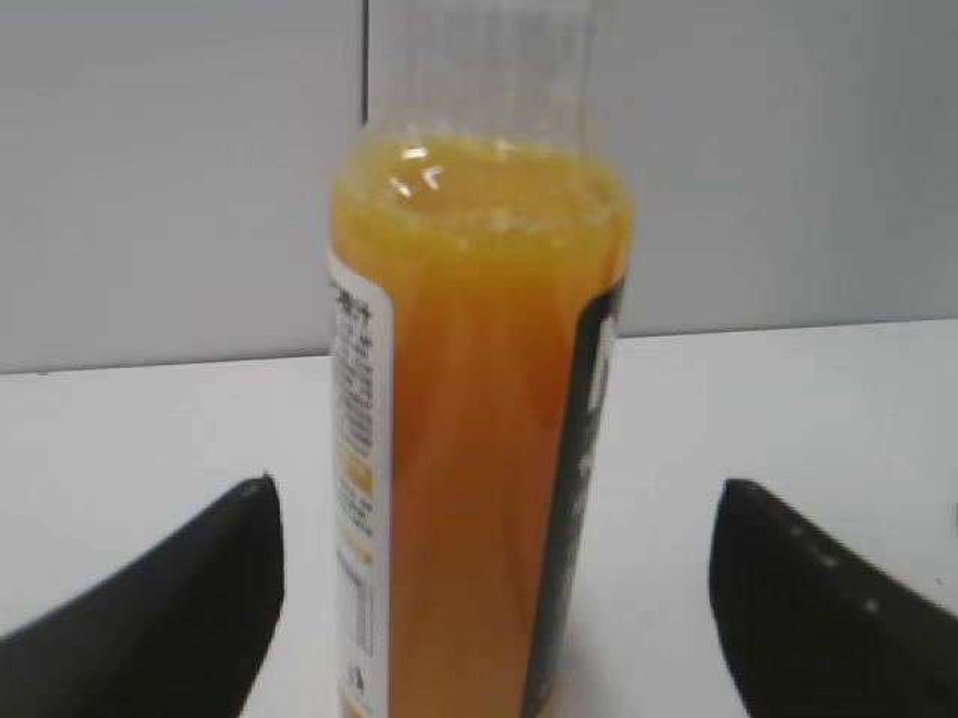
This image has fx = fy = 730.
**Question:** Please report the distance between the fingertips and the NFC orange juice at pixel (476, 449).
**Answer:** 1.3 cm

